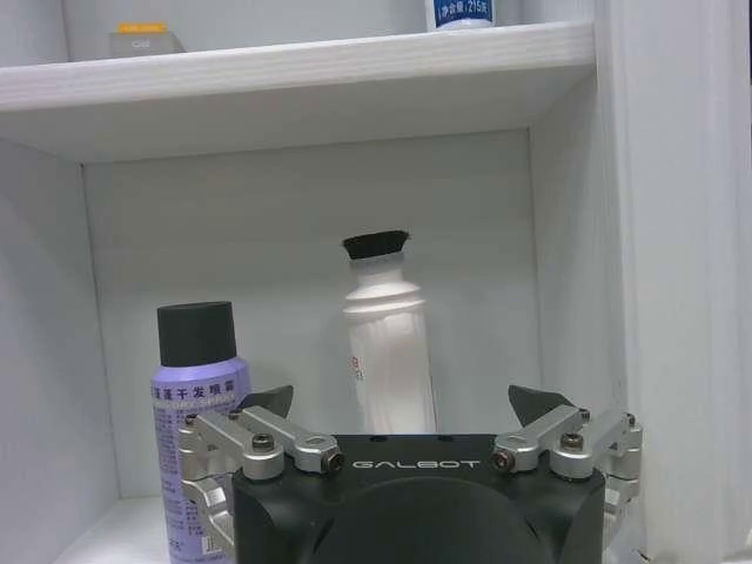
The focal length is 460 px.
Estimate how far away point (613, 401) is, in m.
0.182
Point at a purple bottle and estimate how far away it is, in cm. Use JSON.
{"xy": [202, 376], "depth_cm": 20.5}
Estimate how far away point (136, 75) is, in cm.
18.1
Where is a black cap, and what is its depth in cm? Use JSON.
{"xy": [196, 331], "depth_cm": 20.8}
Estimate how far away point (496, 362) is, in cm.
28.1
